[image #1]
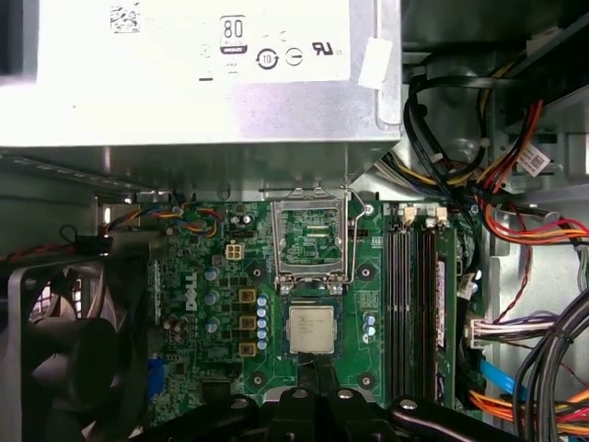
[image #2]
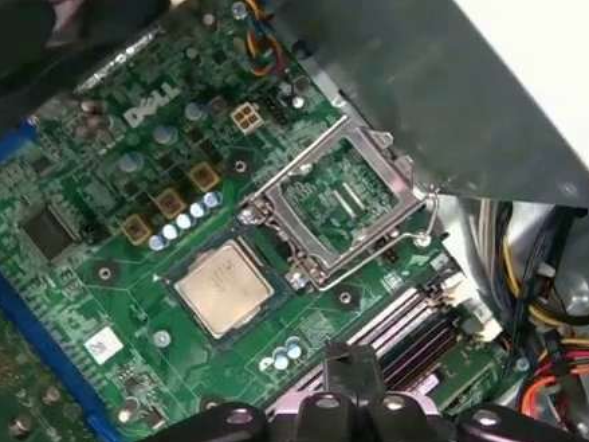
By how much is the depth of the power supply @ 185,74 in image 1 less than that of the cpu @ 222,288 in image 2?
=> 0.119 metres
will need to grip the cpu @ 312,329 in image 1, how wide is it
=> Approximately 0.034 metres
